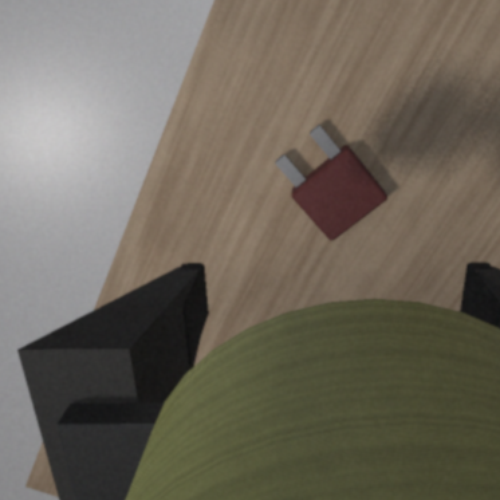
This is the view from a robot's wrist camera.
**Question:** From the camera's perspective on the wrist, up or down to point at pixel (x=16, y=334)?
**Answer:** Down

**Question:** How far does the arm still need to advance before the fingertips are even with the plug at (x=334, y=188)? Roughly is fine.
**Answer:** 0.10 meters

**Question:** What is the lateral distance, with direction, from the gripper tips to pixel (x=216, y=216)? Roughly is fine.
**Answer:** 0.06 meters to the left

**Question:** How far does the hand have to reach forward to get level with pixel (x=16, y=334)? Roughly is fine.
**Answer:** 0.11 meters

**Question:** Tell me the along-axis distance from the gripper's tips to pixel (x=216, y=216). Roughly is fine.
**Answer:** 0.11 meters

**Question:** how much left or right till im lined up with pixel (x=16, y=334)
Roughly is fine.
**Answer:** 0.18 meters to the left

